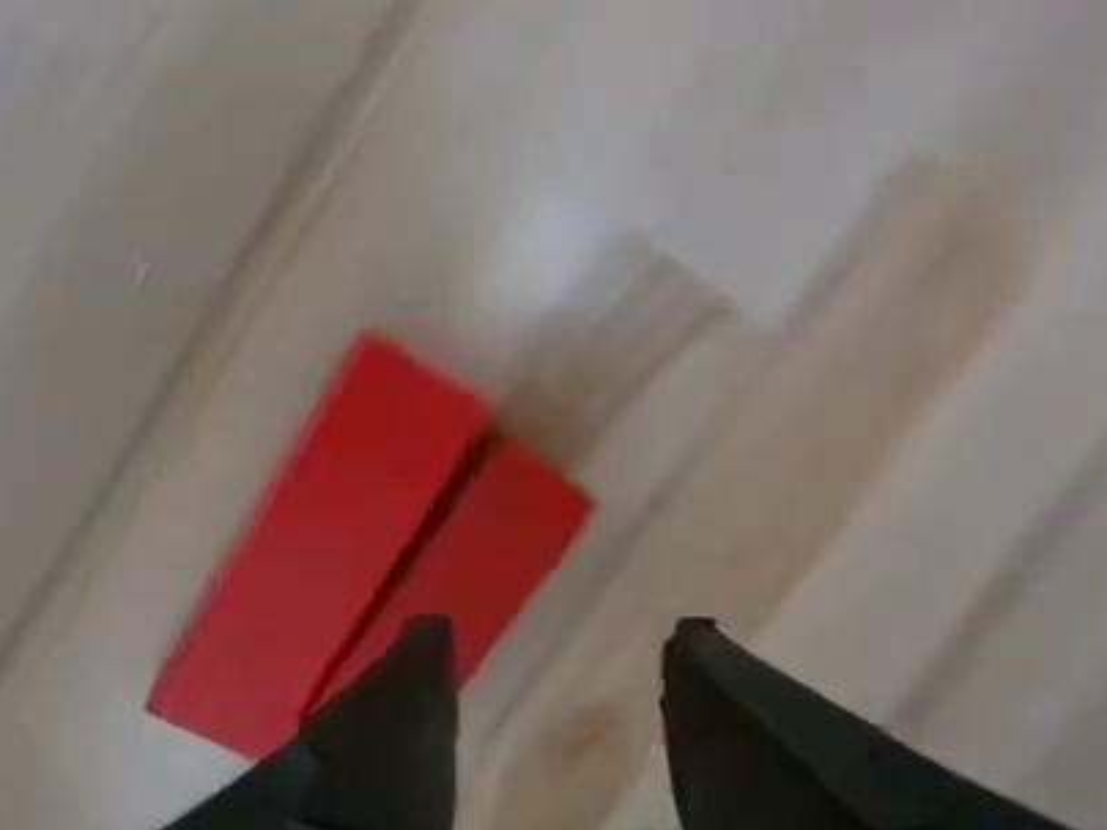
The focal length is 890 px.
breadth of the small solid red rectangular block seen at (398, 423) (inches) = 1.2
the small solid red rectangular block seen at (398, 423) span (inches) = 3.5
